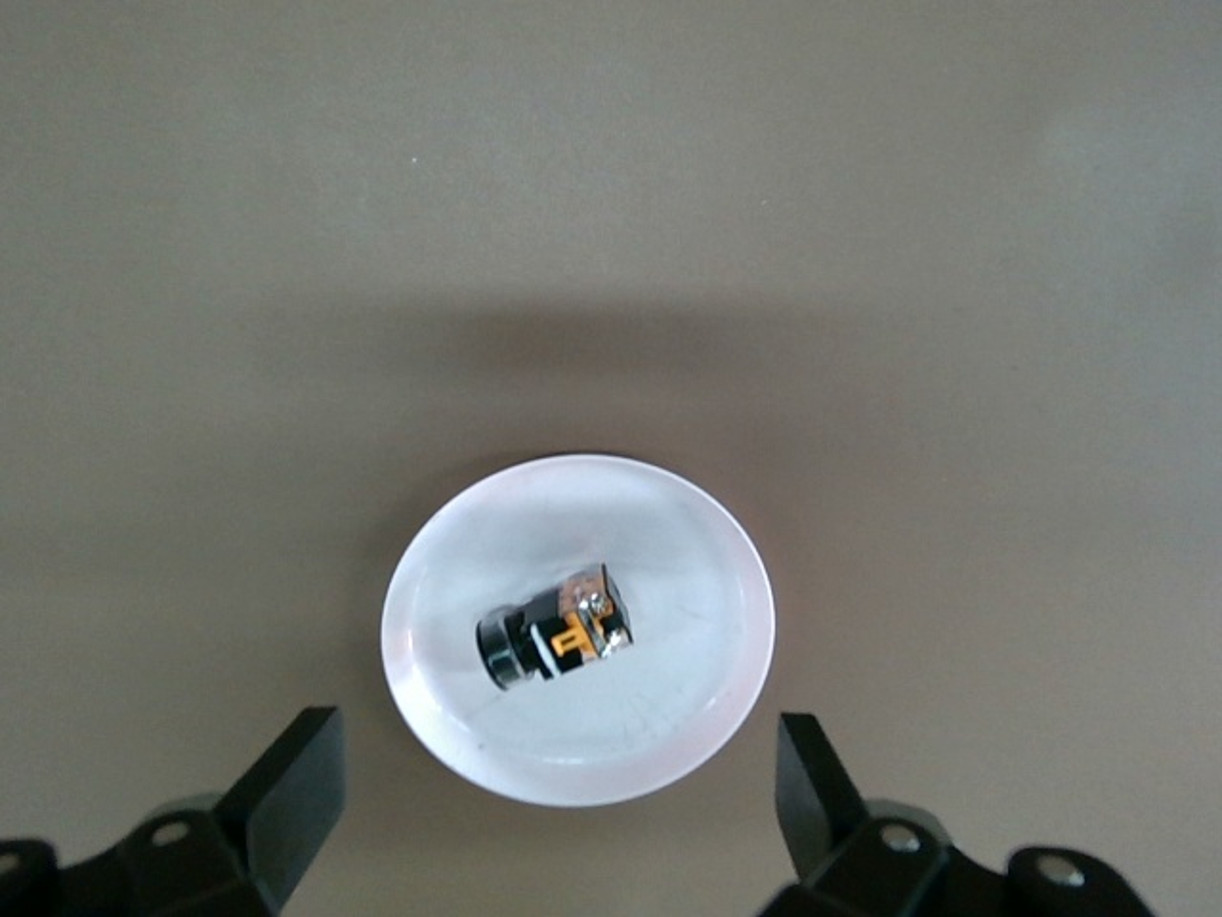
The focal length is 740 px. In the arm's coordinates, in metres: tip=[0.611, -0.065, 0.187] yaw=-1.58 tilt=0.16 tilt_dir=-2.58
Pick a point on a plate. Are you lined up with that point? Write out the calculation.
Plate: at (625, 725)
Spot straight below the gripper: (553, 495)
Gap right in the image ≈ 0.033 m
Gap up in the image ≈ -0.128 m
Image right, in the arm's axes = (cos(yaw), sin(yaw)) = (cos(-1.58), sin(-1.58)) = (-0.009, -1.000)
Image up, in the arm's axes = (-sin(yaw), cos(yaw)) = (1.000, -0.009)
Move = gap right · image right + gap up · image up = 0.033 · (-0.009, -1.000) + (-0.128) · (1.000, -0.009) = (-0.128, -0.032) m
Target = tip + move = (0.611, -0.065) + (-0.128, -0.032) = (0.483, -0.097) m
Length of the move = √((-0.128)² + (-0.032)²) = 0.132 m
Lined up (within 0.02 m)? 0.132 ≥ 0.02, so no
